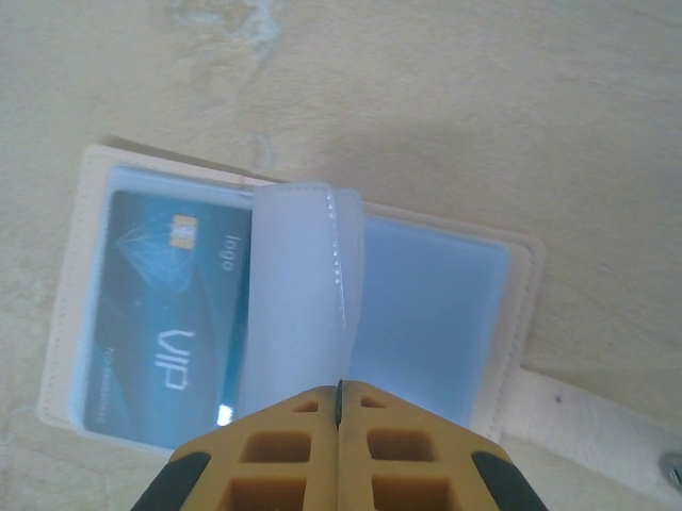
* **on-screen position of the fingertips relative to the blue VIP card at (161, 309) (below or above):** below
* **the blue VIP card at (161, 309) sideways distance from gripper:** 0.065 m to the left
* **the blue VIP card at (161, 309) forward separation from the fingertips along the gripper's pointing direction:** 0.055 m
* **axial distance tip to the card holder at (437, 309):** 0.043 m
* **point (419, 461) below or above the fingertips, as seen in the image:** below
